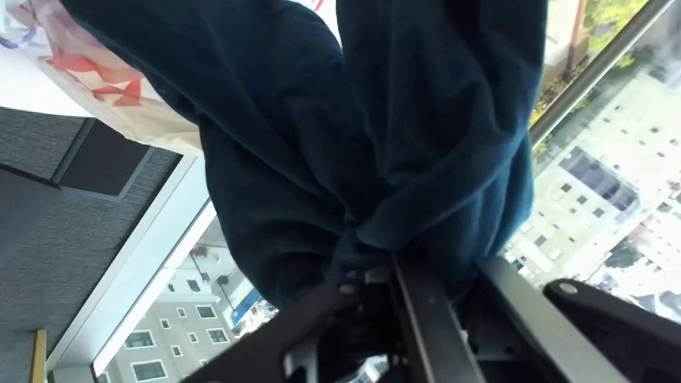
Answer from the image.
Query: Which is farther away in this picture, point <50, 270> or point <74, 156>? Tell me briefly.
Result: It would be point <50, 270>.
Query: For this image, determine the depth of point <17, 351>. No need to be exact. Tell me briefly.
Result: Looks like 1.8 metres.
Query: What's the 3D distance point <486, 233> to point <50, 270>? No need to be exact. Tell me briefly.
Result: About 1.9 metres, straight-line.
